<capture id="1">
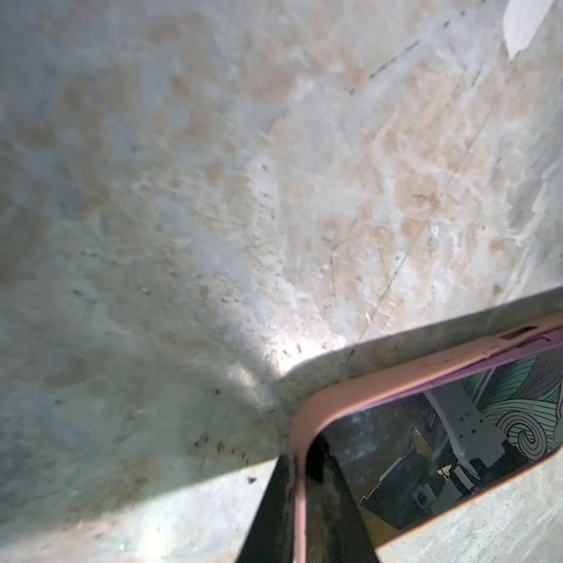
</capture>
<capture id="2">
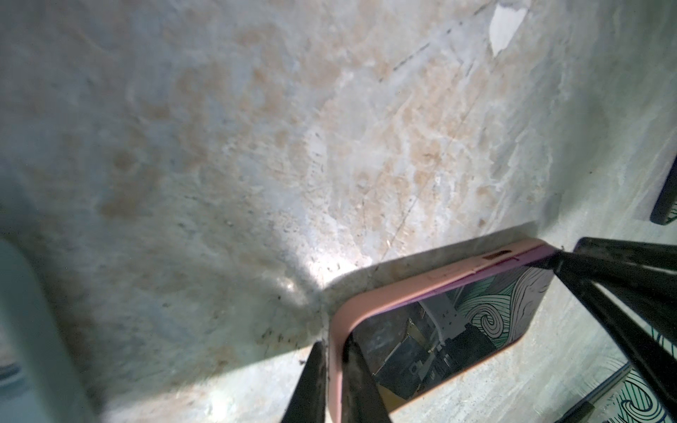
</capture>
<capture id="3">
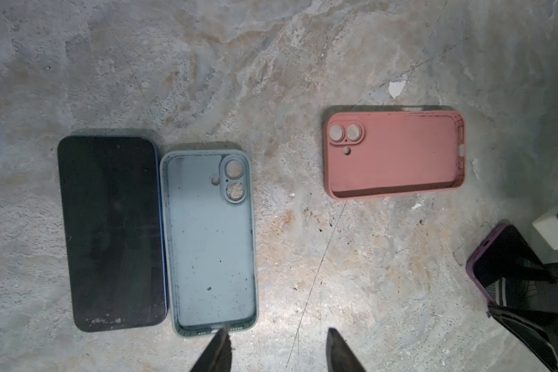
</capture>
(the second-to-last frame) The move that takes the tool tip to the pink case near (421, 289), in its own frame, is 4 cm to the right, 2 cm up and 2 cm forward.
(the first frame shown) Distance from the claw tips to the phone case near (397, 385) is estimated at 4 cm.
